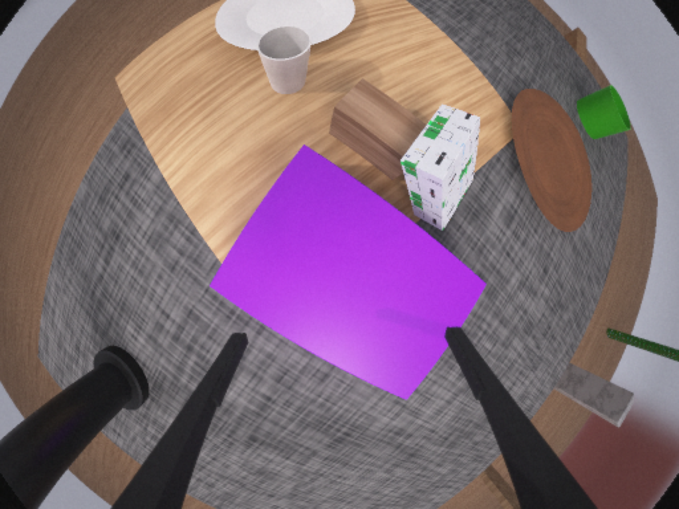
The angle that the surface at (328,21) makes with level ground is 20 deg.
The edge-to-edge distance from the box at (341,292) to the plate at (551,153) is 156mm.
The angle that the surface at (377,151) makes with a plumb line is 0 deg.
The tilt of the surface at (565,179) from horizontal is 0 deg.
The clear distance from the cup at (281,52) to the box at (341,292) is 82mm.
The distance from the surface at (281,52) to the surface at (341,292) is 243mm.
